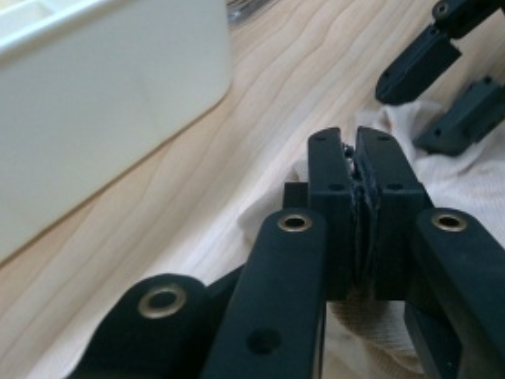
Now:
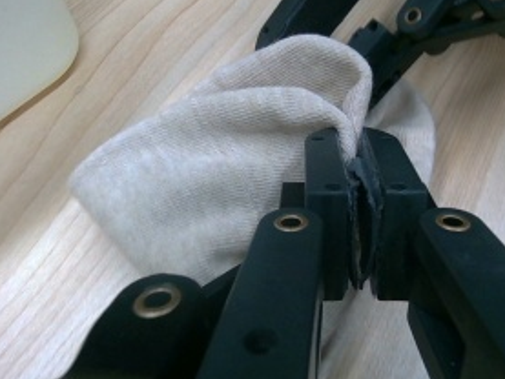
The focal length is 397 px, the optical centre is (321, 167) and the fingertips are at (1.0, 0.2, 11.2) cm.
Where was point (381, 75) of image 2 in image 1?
[489, 118]
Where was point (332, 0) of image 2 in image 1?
[442, 55]
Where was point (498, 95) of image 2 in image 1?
out of view
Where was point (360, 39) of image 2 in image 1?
[475, 89]
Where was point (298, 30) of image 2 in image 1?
[414, 78]
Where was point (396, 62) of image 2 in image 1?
[502, 109]
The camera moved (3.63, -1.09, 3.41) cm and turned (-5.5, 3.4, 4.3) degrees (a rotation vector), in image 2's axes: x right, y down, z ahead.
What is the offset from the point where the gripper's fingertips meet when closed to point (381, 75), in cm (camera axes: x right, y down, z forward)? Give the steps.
Same point in image 1: (489, 118)
Lens distortion: small
With the camera's turn undone = (489, 118) rotated by (5.5, -3.4, -4.3) degrees = (459, 69)
Shift in x = 459 - 381 = 78 px
Pixels from centre = 459 - 321 = 138 px
Depth = (focal length * move right - pixels from centre * move ahead) / shift = (397 * 3.63 - 138 * 3.41) / 78 = (1441.11 - 470.58) / 78 = 970.53 / 78 = 12.4 cm
Right of the camera = (x - centre x) * depth / focal length = (381 - 321) * 12.4 / 397 = 1.9 cm
Down from the camera = (y - centre y) * depth / focal length = (75 - 167) * 12.4 / 397 = -2.9 cm
Offset = (right, down, depth) - fingertips = (1.9, -2.9, 12.4) - (1.0, 0.2, 11.2) = (0.9, -3.1, 1.2) cm
Between the fingers? no
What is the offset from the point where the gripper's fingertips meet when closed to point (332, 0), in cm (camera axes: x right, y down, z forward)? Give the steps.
Same point in image 1: (442, 55)
Lens distortion: small
With the camera's turn undone = (442, 55) rotated by (5.5, -3.4, -4.3) degrees = (410, 7)
Shift in x = 410 - 332 = 78 px
Pixels from centre = 410 - 321 = 89 px
Depth = (focal length * move right - pixels from centre * move ahead) / shift = (397 * 3.63 - 89 * 3.41) / 78 = (1441.11 - 303.49) / 78 = 1137.62 / 78 = 14.6 cm
Right of the camera = (x - centre x) * depth / focal length = (332 - 321) * 14.6 / 397 = 0.4 cm
Down from the camera = (y - centre y) * depth / focal length = (0 - 167) * 14.6 / 397 = -6.1 cm
Offset = (right, down, depth) - fingertips = (0.4, -6.1, 14.6) - (1.0, 0.2, 11.2) = (-0.6, -6.3, 3.4) cm
Between the fingers? no
